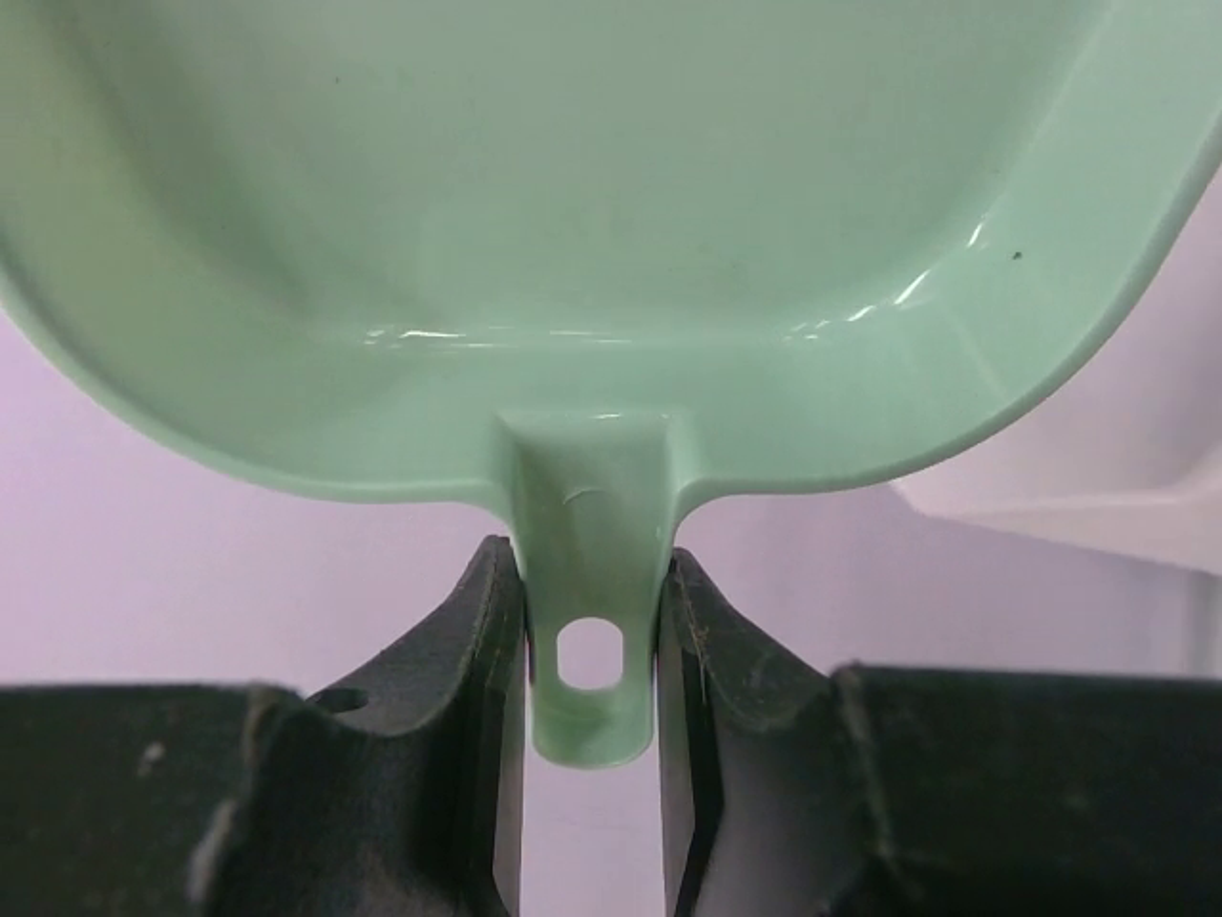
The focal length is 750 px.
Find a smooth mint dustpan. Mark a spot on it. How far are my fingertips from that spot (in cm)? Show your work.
Where the fingertips would meet: pixel (595, 554), depth: about 14.9 cm
Smooth mint dustpan: pixel (587, 268), depth: about 11.8 cm
Ahead = object depth - fingertip depth = 11.8 - 14.9 = -3.1 cm
Right of the fingertips: about -0.1 cm
Down from the fingertips: about -4.9 cm
Straight-line distance = sqrt(ahead^2 + right^2 + down^2) = sqrt((-3.1)^2 + (-0.1)^2 + (-4.9)^2) = 5.8 cm
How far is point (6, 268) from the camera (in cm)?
8.3
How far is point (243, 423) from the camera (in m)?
0.108
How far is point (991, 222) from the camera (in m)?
0.111
